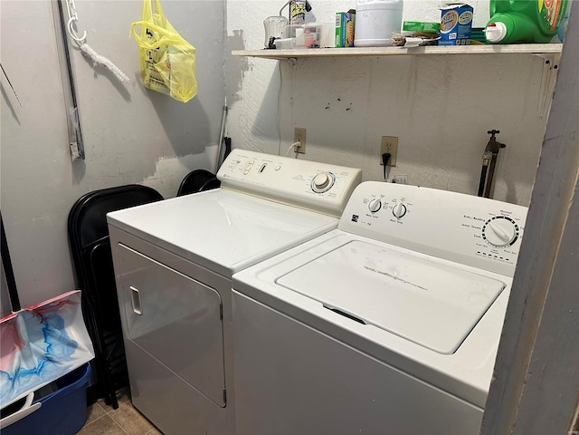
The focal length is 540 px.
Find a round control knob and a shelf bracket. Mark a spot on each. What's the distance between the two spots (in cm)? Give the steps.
Round control knob: pixel (500, 231), depth ≈ 163.6 cm
Shelf bracket: pixel (547, 82), depth ≈ 171.9 cm
Offset across the image ≈ 50.6 cm
Depth offset = 171.9 - 163.6 = 8.3 cm
Distance = sqrt(offset across the image^2 + depth offset^2) = sqrt(50.6^2 + 8.3^2) = 51.3 cm
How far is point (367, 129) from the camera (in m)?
2.167
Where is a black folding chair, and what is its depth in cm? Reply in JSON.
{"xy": [102, 279], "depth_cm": 225.2}
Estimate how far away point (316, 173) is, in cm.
213.4
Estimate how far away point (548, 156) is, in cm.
83.6
